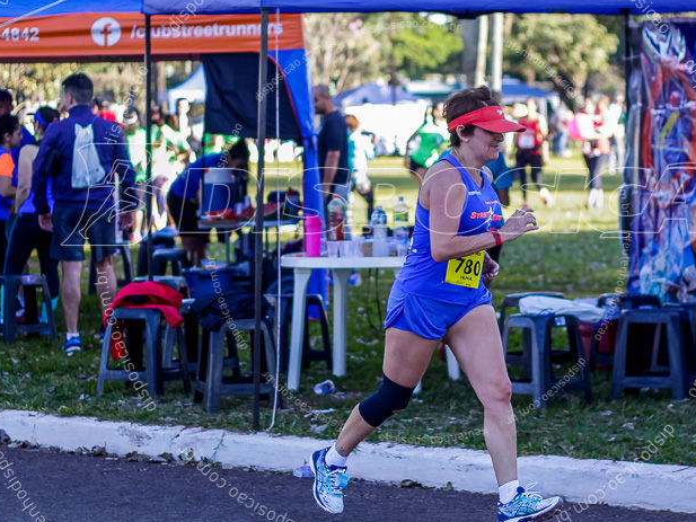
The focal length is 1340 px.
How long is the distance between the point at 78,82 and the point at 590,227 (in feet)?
42.1

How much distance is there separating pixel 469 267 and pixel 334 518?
1337mm

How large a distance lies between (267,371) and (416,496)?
2.22 metres

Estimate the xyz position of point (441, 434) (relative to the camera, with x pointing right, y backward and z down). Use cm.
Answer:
(50, -715, 92)

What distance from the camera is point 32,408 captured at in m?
8.03

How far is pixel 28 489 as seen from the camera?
21.5 ft

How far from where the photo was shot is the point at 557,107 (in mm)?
61288

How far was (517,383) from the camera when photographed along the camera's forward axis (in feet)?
26.1

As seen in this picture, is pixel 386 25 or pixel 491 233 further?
pixel 386 25

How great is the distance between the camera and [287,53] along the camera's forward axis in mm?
11196

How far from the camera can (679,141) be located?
30.6ft

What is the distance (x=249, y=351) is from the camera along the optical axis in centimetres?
1006

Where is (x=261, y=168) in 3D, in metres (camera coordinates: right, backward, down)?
(-0.48, -7.44, -0.51)

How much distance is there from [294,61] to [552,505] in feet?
21.2

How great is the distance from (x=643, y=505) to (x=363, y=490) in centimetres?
133

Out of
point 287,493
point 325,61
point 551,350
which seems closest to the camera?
point 287,493

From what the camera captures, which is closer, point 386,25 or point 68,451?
point 68,451

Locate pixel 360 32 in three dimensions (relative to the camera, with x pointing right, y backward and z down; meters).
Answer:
(0.54, -58.85, -10.05)

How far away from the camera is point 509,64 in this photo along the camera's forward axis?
69.5 metres

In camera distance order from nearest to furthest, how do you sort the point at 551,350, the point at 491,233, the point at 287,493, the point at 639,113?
the point at 491,233
the point at 287,493
the point at 551,350
the point at 639,113

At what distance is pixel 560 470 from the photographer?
20.8 feet

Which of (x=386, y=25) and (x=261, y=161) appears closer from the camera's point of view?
(x=261, y=161)

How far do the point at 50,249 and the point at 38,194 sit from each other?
437 millimetres
